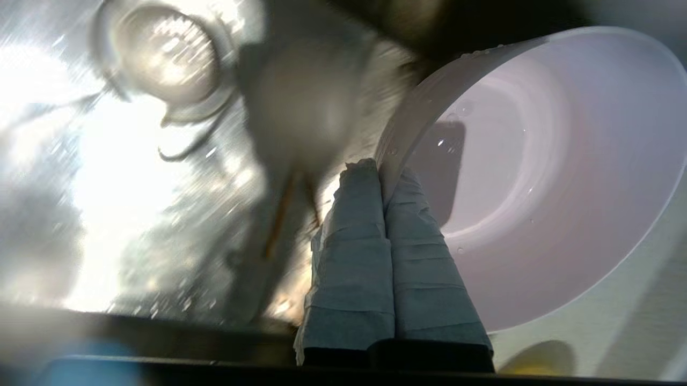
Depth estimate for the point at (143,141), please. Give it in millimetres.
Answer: approx. 327mm
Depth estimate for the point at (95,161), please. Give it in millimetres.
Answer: approx. 315mm
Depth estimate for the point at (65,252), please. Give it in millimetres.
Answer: approx. 325mm
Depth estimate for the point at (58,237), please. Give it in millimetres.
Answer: approx. 320mm
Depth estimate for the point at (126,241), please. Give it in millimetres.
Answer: approx. 343mm
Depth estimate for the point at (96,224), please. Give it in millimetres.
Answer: approx. 326mm
